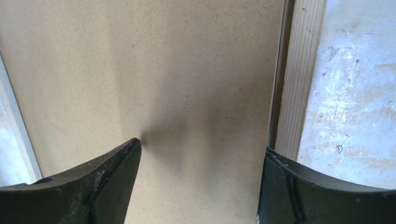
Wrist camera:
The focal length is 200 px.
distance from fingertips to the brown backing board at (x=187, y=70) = 2.0 in.
